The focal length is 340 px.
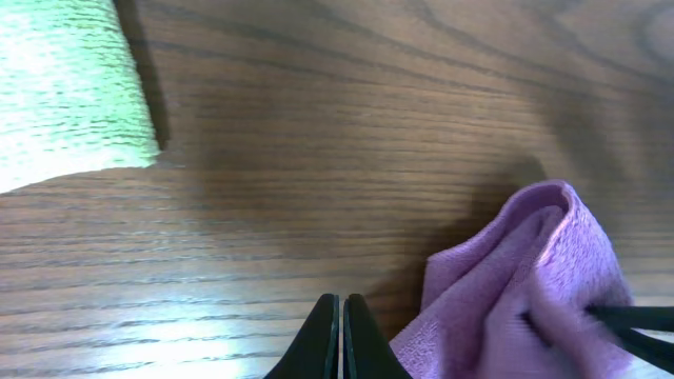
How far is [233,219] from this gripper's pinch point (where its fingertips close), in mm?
96

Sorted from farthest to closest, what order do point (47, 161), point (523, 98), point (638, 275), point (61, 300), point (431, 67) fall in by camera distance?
point (638, 275) → point (523, 98) → point (431, 67) → point (61, 300) → point (47, 161)

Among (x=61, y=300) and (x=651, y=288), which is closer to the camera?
(x=61, y=300)

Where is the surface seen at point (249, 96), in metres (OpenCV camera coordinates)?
(-0.047, -0.048, 0.176)

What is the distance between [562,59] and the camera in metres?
0.240

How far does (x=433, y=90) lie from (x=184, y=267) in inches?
6.73

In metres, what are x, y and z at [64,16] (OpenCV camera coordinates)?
(-0.104, -0.066, 0.128)

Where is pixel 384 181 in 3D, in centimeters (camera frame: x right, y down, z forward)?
(2.6, -0.5, 19.8)

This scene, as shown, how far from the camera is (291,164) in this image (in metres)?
0.182

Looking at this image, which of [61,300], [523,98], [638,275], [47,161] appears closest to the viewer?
[47,161]

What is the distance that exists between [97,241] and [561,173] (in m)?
0.281

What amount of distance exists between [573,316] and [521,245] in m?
0.042

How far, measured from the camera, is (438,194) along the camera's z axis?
20.8cm

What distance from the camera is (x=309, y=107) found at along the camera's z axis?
18.6cm

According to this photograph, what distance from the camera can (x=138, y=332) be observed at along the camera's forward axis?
0.522 ft

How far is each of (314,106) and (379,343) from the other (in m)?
0.144

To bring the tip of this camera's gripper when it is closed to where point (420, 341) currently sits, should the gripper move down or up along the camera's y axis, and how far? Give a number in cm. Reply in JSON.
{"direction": "down", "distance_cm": 3.9}

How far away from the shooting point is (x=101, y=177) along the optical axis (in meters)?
0.156

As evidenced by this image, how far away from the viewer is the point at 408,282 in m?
0.201

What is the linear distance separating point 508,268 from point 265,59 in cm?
16.9

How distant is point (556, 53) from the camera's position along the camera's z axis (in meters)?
0.238

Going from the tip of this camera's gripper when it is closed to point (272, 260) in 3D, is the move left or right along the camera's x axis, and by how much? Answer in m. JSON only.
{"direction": "left", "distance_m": 0.034}

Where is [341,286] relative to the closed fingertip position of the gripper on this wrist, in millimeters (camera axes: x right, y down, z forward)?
(2, 20, 93)

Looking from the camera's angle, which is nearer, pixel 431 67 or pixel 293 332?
pixel 293 332

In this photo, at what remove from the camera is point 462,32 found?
21.6 centimetres

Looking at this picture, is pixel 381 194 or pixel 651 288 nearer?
pixel 381 194

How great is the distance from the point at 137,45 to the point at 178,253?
10.1 cm
